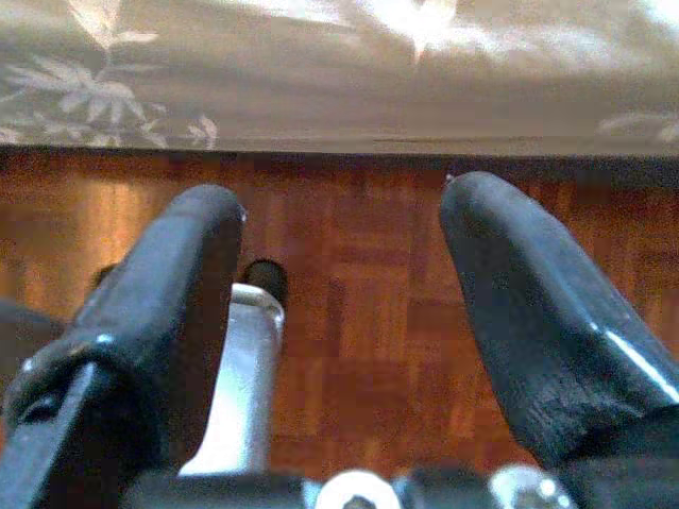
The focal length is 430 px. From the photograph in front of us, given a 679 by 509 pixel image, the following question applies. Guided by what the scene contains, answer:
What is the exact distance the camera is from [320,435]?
70.5cm

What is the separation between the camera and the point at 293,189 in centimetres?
66.4

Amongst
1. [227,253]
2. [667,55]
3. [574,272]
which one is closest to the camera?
[574,272]

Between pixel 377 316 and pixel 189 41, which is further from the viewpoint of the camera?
pixel 377 316

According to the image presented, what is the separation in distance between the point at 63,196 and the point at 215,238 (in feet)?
2.277

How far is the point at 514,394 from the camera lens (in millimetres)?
71

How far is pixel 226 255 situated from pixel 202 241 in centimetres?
1.5

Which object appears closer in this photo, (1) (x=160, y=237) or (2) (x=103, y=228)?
(1) (x=160, y=237)

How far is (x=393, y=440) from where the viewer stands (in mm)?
714

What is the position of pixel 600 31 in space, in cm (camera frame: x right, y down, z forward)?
(15.7, -13.4, 25.4)

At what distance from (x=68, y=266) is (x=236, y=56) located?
20.80 inches

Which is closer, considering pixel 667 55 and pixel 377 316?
pixel 667 55

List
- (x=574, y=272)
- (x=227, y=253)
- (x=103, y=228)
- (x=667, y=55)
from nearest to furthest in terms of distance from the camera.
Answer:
(x=574, y=272) → (x=227, y=253) → (x=667, y=55) → (x=103, y=228)

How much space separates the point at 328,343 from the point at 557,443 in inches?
25.38

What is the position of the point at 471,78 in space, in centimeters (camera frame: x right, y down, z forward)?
(8.7, -11.7, 28.1)

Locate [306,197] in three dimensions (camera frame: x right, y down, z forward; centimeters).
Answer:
(-5.3, -9.0, 66.7)

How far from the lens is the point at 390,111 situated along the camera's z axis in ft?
1.059

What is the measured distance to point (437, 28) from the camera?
0.834 ft

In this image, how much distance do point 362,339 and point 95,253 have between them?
17.18 inches

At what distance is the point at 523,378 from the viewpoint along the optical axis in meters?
0.069

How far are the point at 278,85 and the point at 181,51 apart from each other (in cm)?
6.7

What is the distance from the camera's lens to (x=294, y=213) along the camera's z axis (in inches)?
26.33

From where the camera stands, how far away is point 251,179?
2.157 ft
